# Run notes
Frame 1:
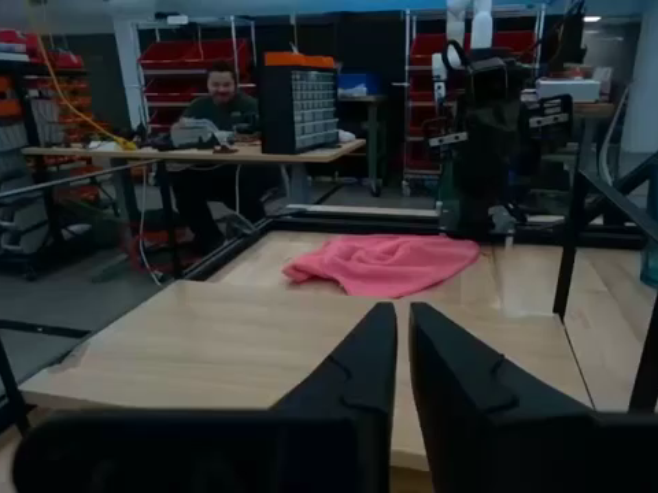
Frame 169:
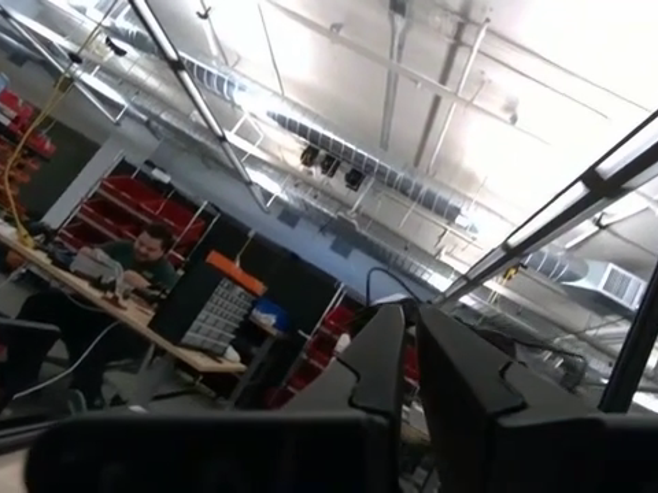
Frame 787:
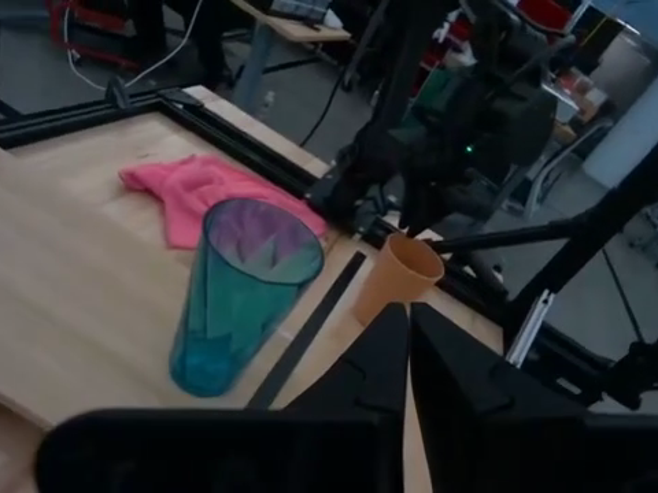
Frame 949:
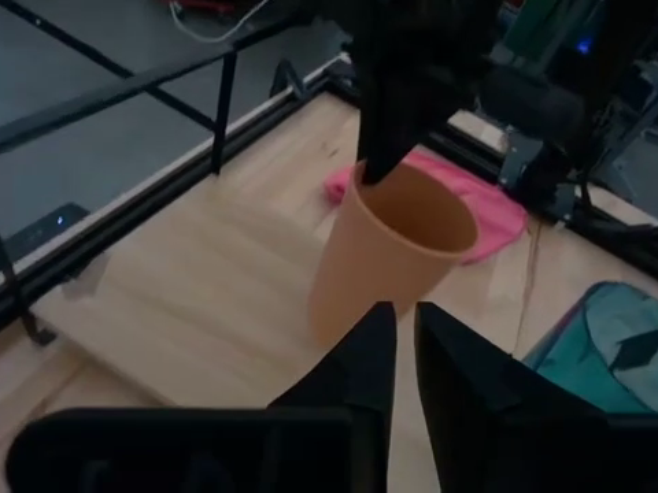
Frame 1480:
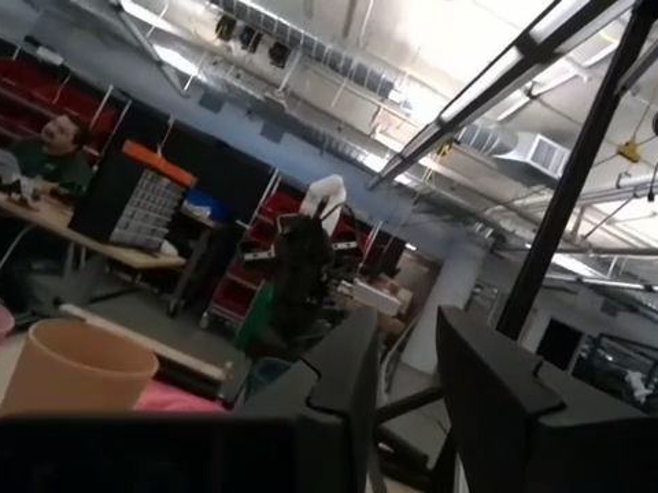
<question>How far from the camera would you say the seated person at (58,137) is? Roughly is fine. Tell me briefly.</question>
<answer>Roughly 295 centimetres.</answer>
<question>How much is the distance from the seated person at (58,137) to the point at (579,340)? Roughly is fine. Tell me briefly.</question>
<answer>Roughly 522 centimetres.</answer>
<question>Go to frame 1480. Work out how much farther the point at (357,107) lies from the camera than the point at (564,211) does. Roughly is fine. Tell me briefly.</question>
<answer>The point at (357,107) sits 381 centimetres further back.</answer>
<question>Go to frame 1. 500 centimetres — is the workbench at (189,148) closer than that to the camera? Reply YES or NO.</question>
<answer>YES</answer>
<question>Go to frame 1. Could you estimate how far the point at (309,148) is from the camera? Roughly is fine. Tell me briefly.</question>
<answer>It's 237 centimetres away.</answer>
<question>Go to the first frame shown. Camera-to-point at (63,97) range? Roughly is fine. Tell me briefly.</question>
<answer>It's 318 centimetres away.</answer>
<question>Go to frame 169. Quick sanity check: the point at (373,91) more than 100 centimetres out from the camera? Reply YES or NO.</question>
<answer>YES</answer>
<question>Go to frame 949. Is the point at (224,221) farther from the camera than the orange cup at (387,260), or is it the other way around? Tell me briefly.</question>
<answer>The point at (224,221), by depth.</answer>
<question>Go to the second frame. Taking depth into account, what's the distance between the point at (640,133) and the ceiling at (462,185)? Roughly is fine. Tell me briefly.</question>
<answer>About 228 centimetres, straight-line.</answer>
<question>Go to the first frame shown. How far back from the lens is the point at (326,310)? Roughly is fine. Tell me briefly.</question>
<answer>It's about 44 centimetres away.</answer>
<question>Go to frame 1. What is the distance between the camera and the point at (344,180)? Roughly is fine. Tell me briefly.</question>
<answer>It's 522 centimetres away.</answer>
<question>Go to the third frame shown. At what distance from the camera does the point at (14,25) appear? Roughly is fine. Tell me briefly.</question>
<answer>271 centimetres or so.</answer>
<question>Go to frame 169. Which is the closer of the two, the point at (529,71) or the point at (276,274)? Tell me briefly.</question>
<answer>That's the point at (529,71).</answer>
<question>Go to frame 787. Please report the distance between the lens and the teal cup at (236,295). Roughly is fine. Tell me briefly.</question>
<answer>That's 31 centimetres.</answer>
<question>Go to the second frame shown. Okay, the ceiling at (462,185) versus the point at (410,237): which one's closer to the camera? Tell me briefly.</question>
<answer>I'd say the ceiling at (462,185).</answer>
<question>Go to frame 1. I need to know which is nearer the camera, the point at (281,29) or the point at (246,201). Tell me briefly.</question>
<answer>The point at (246,201) sits closer.</answer>
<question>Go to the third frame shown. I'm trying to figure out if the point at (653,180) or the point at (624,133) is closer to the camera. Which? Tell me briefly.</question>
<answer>The point at (653,180) is nearer.</answer>
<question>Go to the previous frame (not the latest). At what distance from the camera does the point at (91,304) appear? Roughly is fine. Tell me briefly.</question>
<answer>It's 33 centimetres away.</answer>
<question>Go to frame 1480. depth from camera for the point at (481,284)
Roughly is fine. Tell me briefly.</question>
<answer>The point at (481,284) sits about 531 centimetres away.</answer>
